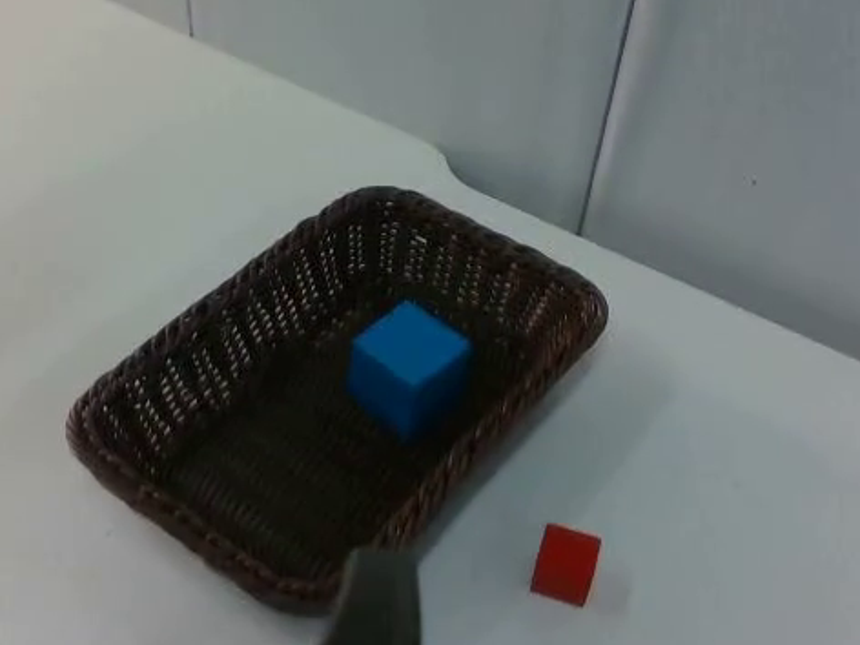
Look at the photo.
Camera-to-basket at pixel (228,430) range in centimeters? 66.5 cm
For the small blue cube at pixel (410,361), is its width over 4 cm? yes
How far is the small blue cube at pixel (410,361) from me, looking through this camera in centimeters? 63.4 cm
